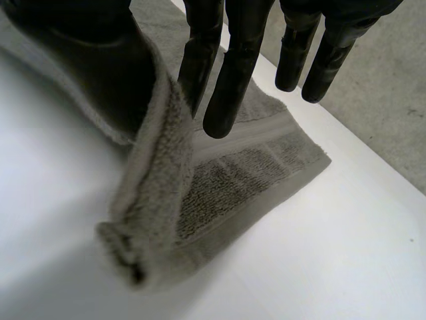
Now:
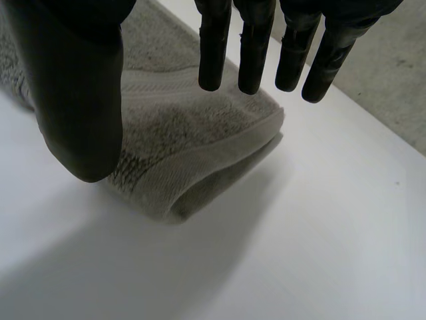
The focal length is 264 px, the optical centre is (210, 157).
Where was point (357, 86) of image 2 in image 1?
[369, 130]
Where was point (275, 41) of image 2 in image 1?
hidden
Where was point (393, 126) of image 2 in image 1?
[403, 171]
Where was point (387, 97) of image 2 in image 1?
[398, 142]
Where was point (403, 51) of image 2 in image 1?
[414, 101]
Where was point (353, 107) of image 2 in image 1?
[364, 151]
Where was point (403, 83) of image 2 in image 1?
[413, 131]
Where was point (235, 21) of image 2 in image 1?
hidden
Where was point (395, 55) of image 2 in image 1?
[406, 104]
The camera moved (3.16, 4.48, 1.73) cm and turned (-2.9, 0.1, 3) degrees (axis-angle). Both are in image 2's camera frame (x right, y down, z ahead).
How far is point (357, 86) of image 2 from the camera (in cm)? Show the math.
In image 1: (369, 130)
Lens distortion: small
With the camera's turn undone = (369, 130) rotated by (2.9, -0.1, -3) degrees = (368, 108)
Shift in y = 108 - 86 = 22 px
Pixels from centre = 108 - 157 = -49 px
Depth = (focal length · move down - pixels from centre · move ahead) / shift = (264 · 4.48 - (-49) · 1.73) / 22 = (1182.72 - (-84.77)) / 22 = 1267.49 / 22 = 57.6 cm
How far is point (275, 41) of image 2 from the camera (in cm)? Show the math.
In image 1: hidden, so can't triangulate
Depth by eye ≈ 61.2 cm
